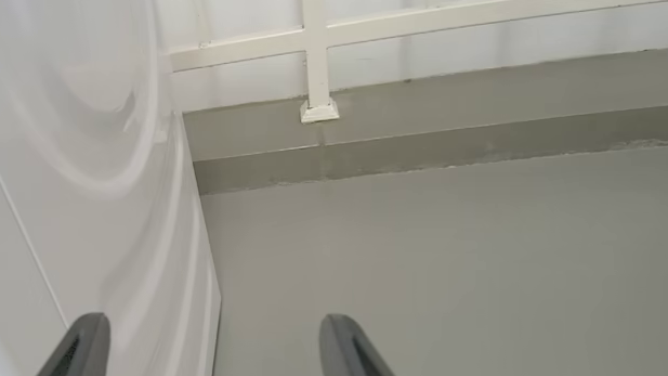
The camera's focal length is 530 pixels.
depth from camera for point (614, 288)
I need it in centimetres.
I'd estimate 74.6 centimetres.

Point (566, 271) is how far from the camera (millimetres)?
Roughly 780 millimetres from the viewpoint.

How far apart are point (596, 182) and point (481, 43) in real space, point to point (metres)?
0.395 metres

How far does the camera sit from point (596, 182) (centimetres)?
95.4 centimetres, roughly.

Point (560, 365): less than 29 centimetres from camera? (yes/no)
No

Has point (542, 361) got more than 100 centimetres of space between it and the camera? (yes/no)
No

